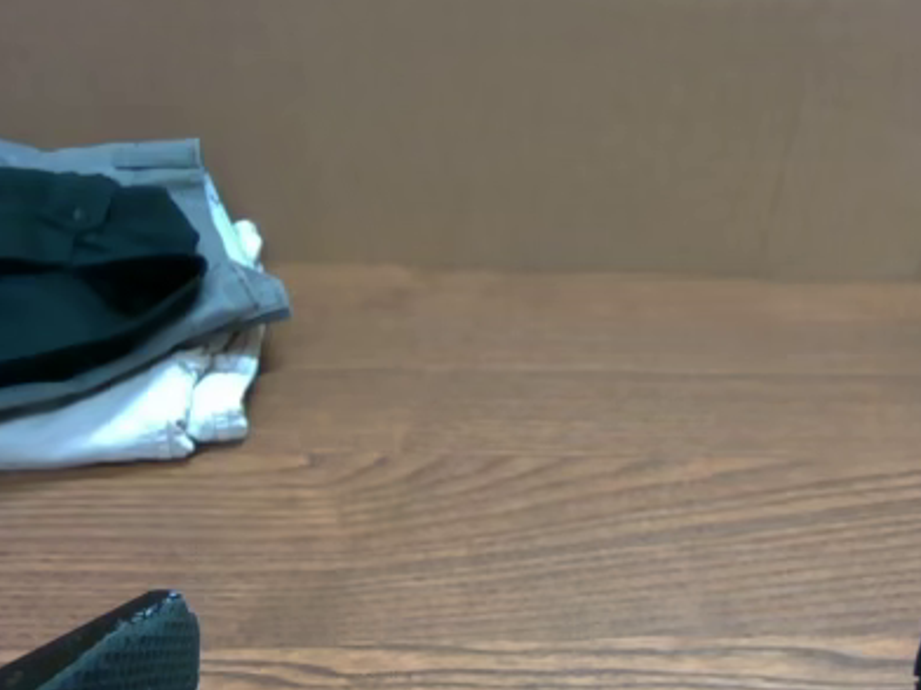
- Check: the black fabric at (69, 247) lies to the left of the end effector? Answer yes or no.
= Yes
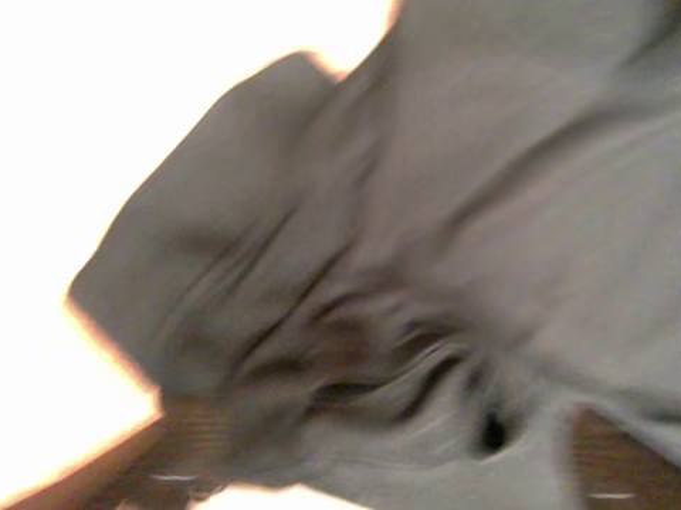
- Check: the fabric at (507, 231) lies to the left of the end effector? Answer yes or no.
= No
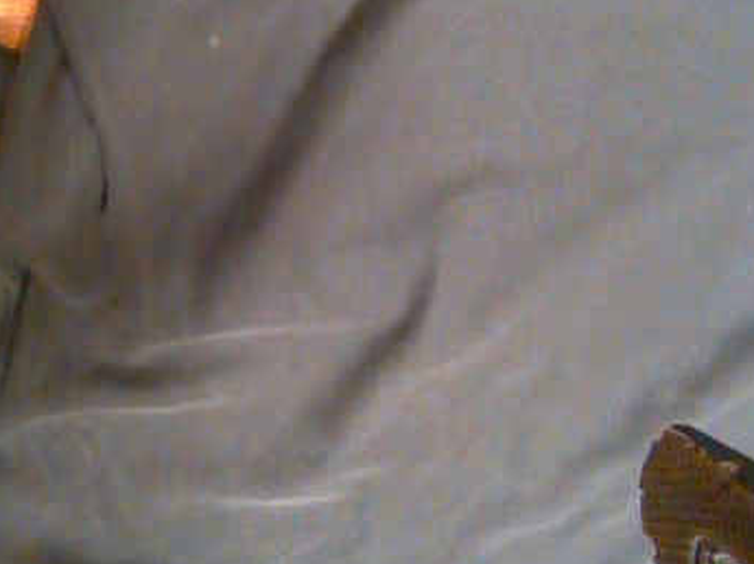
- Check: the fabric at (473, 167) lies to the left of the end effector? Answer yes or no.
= No
